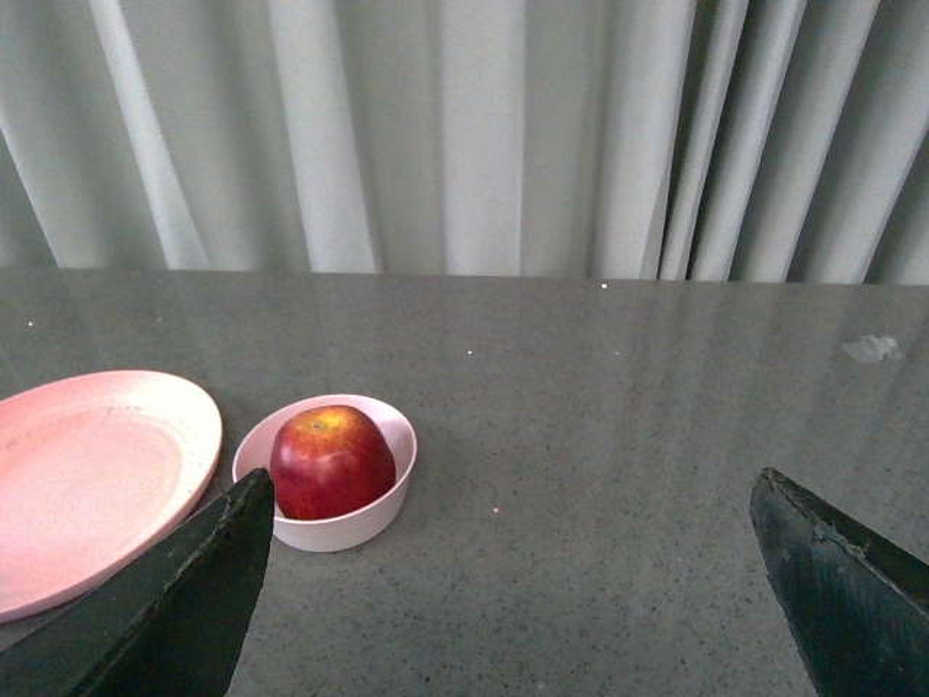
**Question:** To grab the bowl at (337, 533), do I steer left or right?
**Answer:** left

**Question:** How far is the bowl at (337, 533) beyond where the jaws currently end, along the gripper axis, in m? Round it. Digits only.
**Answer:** 0.17

